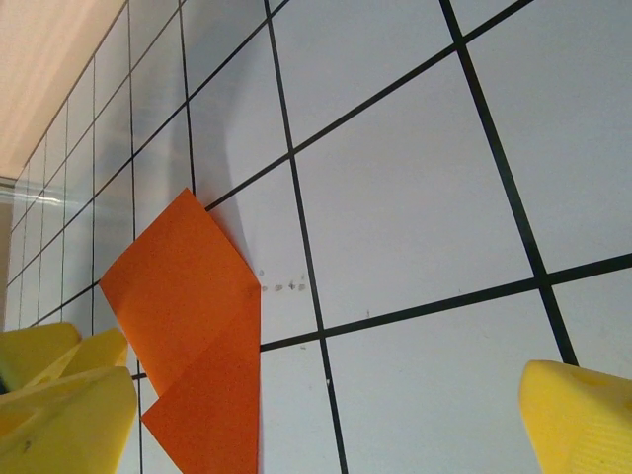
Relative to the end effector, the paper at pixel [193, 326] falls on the left.
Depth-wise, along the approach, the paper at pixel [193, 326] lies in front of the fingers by 123 millimeters.
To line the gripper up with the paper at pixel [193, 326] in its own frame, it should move 78 millimeters left and 82 millimeters down.
